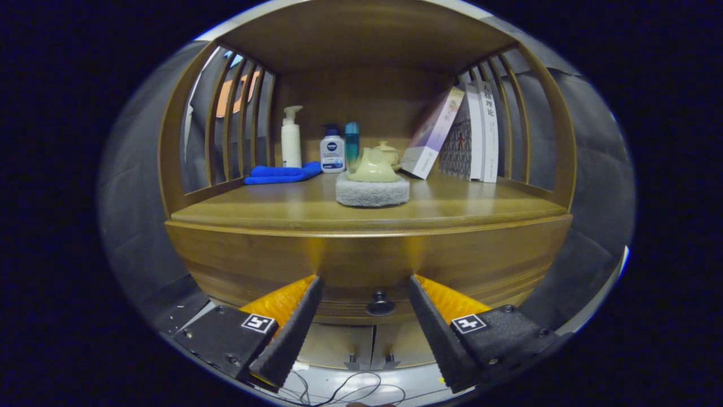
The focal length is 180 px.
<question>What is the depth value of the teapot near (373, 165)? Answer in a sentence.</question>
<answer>The camera sees the teapot near (373, 165) at a depth of 167 mm.</answer>
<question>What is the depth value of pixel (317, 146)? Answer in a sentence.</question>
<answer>The camera sees pixel (317, 146) at a depth of 448 mm.</answer>
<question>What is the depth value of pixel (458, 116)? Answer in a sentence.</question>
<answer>The camera sees pixel (458, 116) at a depth of 313 mm.</answer>
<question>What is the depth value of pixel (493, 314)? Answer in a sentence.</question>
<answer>The camera sees pixel (493, 314) at a depth of 60 mm.</answer>
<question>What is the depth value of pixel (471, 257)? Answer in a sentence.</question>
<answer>The camera sees pixel (471, 257) at a depth of 134 mm.</answer>
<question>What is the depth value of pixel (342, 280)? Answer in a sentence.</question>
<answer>The camera sees pixel (342, 280) at a depth of 137 mm.</answer>
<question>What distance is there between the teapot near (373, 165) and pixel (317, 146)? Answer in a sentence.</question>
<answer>Between the teapot near (373, 165) and pixel (317, 146), the distance is 341 mm.</answer>
